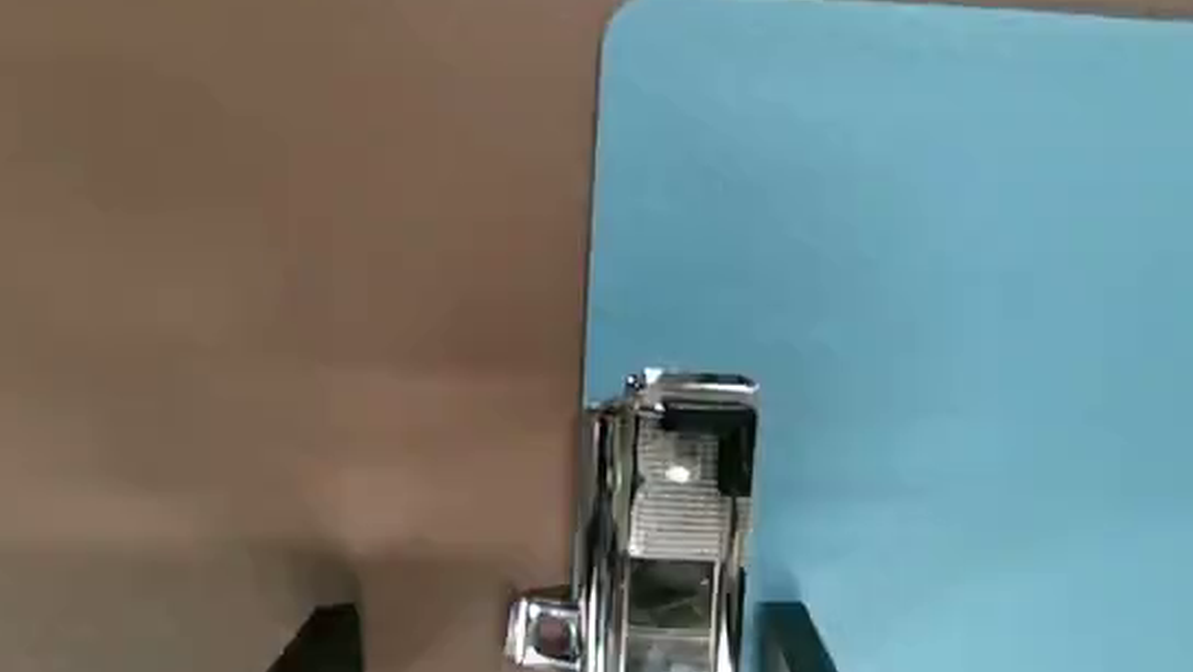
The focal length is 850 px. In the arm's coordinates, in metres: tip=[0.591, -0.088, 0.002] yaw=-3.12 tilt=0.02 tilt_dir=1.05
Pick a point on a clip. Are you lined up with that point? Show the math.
Clip: pixel (668, 620)
Going straight down, the gripper lands at: (569, 622)
Error right in the picture ≈ 0.018 m
Error up in the picture ≈ 0.005 m
Picture right, in the arm's axes = (cos(yaw), sin(yaw)) = (cos(-3.12), sin(-3.12)) = (-1.000, -0.022)
Picture up, in the arm's axes = (-sin(yaw), cos(yaw)) = (0.022, -1.000)
Move = error right × picture right + error up × picture up = 0.018 × (-1.000, -0.022) + 0.005 × (0.022, -1.000) = (-0.018, -0.005) m
Target = tip + move = (0.591, -0.088) + (-0.018, -0.005) = (0.573, -0.093) m
Length of the move = √((-0.018)² + (-0.005)²) = 0.019 m
Lined up (within 0.02 m)? 0.019 < 0.02, so yes
